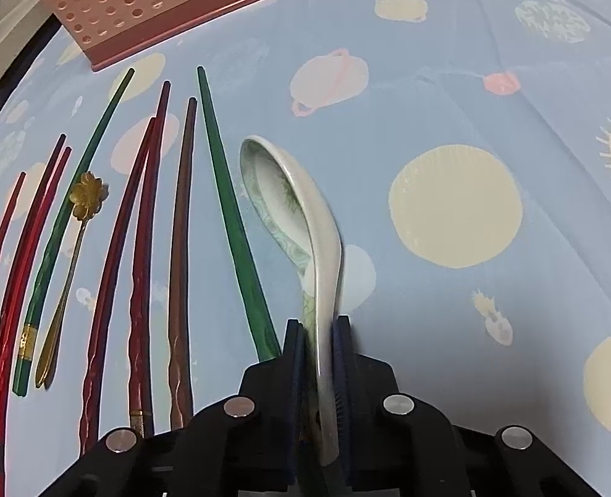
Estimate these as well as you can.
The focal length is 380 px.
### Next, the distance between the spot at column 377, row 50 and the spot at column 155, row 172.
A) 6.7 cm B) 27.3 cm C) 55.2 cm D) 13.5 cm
D) 13.5 cm

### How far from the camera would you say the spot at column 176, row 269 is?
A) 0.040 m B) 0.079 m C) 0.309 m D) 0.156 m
D) 0.156 m

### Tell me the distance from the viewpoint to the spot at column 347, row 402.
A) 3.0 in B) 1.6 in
A) 3.0 in

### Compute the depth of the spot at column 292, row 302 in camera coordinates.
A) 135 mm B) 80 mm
A) 135 mm

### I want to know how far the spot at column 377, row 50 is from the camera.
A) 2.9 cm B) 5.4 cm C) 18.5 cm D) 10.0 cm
C) 18.5 cm

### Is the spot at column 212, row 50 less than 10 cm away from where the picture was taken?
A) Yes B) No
B) No

